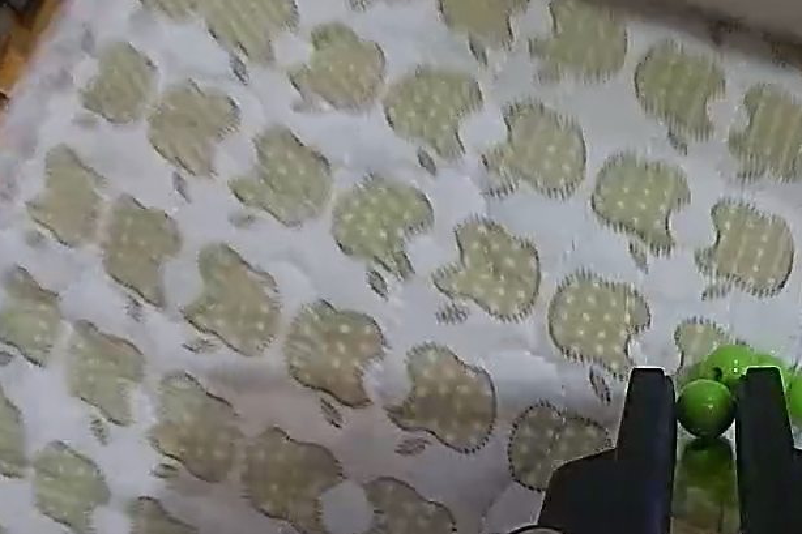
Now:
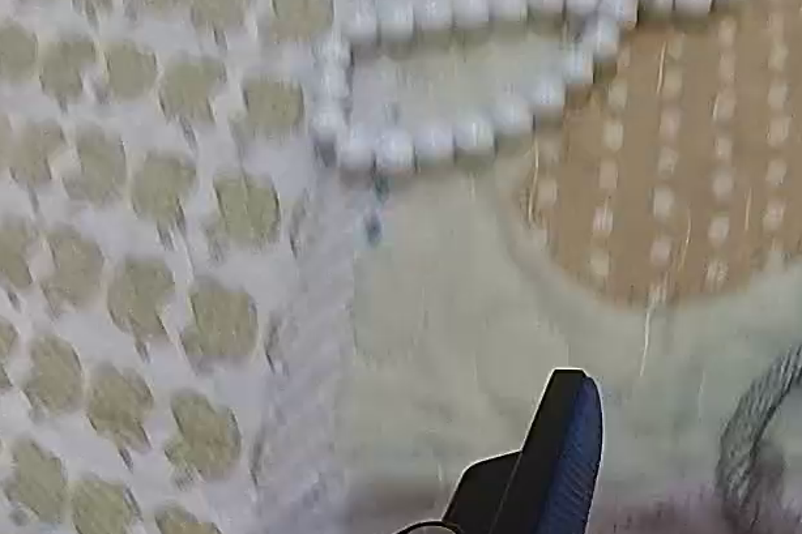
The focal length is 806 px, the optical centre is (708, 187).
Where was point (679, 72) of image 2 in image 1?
out of view
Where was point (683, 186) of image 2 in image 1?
out of view
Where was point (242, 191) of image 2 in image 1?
out of view
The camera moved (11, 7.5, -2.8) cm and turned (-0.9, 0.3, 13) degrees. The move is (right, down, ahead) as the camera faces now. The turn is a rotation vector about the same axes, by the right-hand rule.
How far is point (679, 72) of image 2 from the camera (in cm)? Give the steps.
Match in image 1: out of view, so can't triangulate
Depth ≈ 19.2 cm
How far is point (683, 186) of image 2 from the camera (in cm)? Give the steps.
Match in image 1: out of view, so can't triangulate
Depth ≈ 18.3 cm
